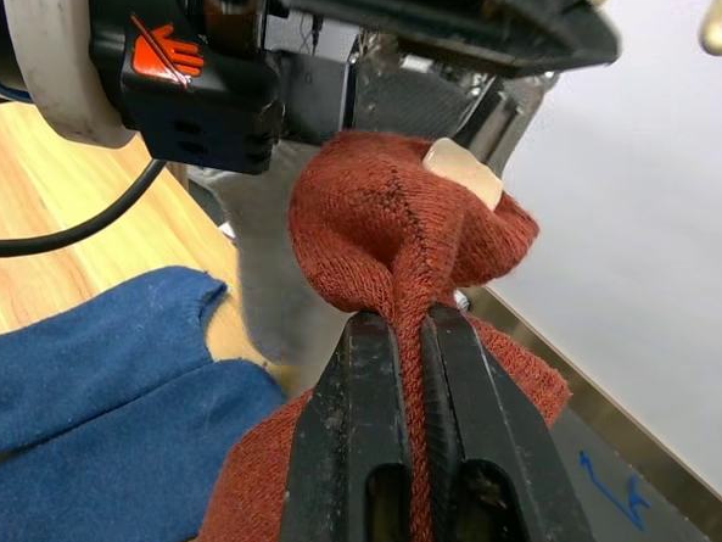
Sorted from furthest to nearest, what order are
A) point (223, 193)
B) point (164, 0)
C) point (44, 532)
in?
point (44, 532) > point (223, 193) > point (164, 0)

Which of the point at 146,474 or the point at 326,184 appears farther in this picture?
the point at 146,474

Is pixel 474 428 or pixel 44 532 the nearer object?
pixel 474 428

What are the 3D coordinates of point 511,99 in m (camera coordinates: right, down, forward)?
(0.039, -0.045, 0.122)

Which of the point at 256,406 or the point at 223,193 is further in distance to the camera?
the point at 256,406

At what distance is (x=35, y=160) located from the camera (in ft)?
1.325

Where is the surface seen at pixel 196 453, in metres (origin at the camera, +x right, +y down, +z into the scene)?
(-0.088, 0.098, 0.255)

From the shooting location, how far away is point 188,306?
0.318 meters

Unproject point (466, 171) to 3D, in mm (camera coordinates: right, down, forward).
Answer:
(25, -23, 111)

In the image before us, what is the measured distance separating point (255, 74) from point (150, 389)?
237mm

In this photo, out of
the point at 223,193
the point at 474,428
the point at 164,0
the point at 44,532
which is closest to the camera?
the point at 474,428

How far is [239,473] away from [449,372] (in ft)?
0.178

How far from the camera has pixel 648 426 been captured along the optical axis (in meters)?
1.002

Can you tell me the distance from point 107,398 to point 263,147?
0.714 feet

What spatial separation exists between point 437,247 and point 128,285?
290mm

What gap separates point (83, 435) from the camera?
249 millimetres

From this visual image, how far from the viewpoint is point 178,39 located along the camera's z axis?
0.094 meters

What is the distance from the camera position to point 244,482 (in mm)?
95

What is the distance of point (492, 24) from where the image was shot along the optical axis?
9.2 centimetres

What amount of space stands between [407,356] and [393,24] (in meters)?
0.064

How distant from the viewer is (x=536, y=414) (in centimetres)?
6.6

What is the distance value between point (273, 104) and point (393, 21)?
0.031m

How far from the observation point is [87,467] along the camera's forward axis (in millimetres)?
240
